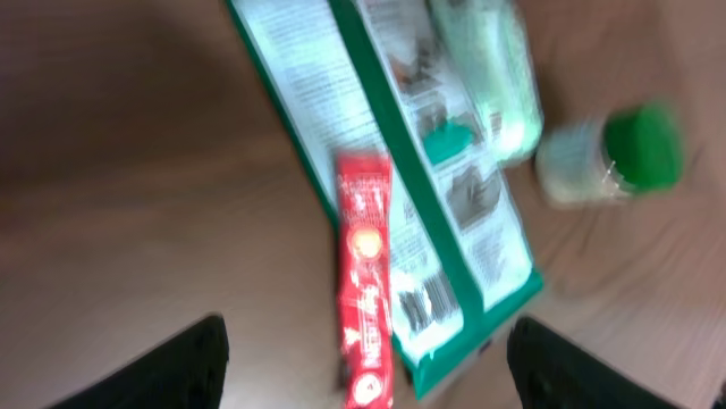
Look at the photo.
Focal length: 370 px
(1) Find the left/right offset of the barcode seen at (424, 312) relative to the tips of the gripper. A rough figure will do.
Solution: For the fingers to line up with the barcode seen at (424, 312), the hand should shift 4 cm to the right.
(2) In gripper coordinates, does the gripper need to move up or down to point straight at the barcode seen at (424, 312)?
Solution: To aim directly at the barcode seen at (424, 312), the end effector must shift, in its own frame, down.
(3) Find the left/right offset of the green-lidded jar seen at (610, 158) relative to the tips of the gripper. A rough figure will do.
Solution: For the fingers to line up with the green-lidded jar seen at (610, 158), the hand should shift 18 cm to the right.
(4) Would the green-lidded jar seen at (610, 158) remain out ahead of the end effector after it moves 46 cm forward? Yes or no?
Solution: no
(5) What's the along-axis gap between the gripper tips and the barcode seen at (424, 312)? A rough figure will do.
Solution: The approach depth from the fingertips to the barcode seen at (424, 312) is about 11 cm.
